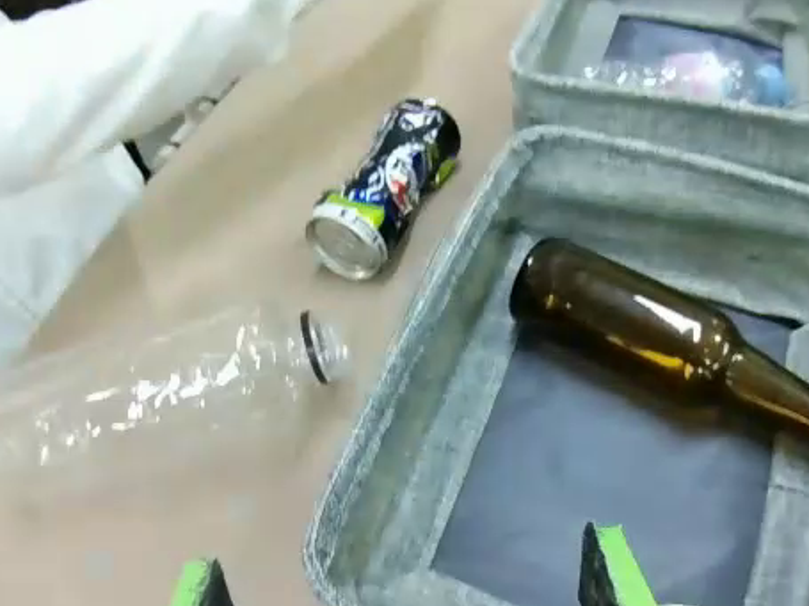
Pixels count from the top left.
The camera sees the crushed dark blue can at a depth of 16 in.
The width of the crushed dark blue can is 2 in.
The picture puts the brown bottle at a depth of 12 in.
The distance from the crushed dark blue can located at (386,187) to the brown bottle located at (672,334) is 8 in.
